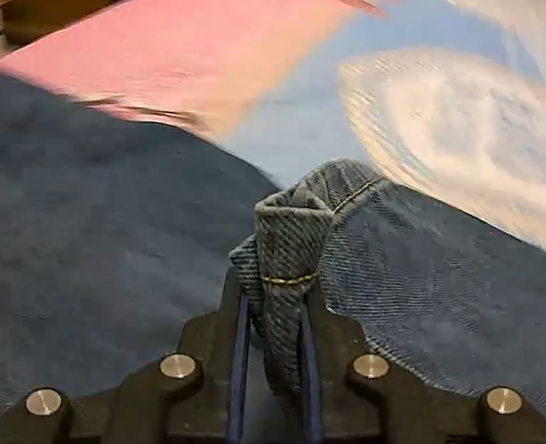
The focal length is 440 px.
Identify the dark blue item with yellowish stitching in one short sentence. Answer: It is a piece of denim clothing, likely a pair of jeans.
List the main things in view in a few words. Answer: dark denim garment, colorful patterned fabric, black gripper
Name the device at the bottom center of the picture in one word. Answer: gripper
Check whether the blue patterned blanket at x=511, y=119 lies at a greater depth than the spot at x=290, y=334. Answer: yes
